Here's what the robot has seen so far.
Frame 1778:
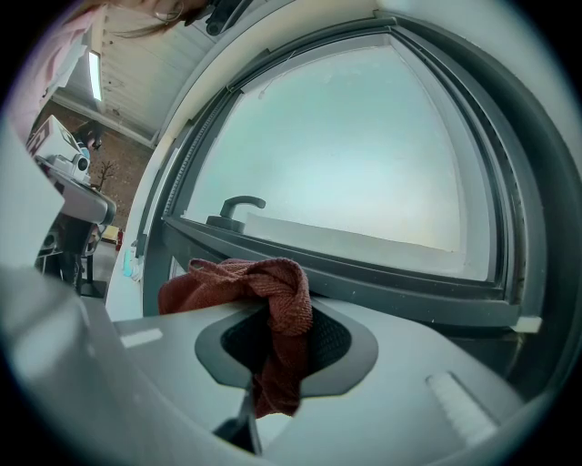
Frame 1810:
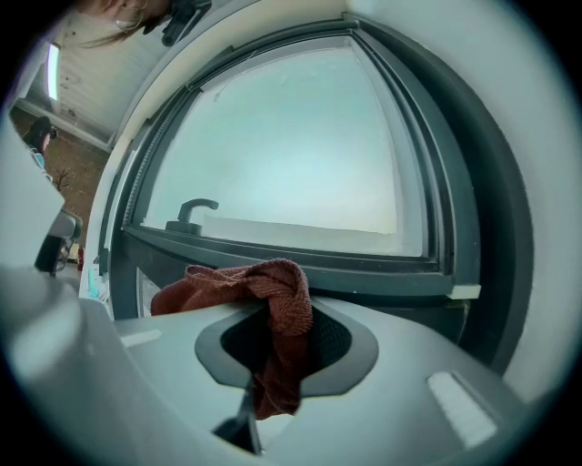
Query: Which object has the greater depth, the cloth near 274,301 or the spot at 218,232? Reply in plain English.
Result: My answer is the spot at 218,232.
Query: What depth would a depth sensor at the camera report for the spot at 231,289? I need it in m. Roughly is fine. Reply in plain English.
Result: Around 0.09 metres.
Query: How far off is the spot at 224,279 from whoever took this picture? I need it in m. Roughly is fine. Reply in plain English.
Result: Maybe 0.09 metres.
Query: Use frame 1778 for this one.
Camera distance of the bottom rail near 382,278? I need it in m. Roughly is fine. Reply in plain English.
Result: Depth: 0.08 metres.
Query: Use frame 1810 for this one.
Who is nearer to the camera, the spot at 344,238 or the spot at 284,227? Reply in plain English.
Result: The spot at 344,238 is closest.
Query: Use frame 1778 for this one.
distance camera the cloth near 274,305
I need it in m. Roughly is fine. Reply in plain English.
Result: Its depth is about 0.08 metres.
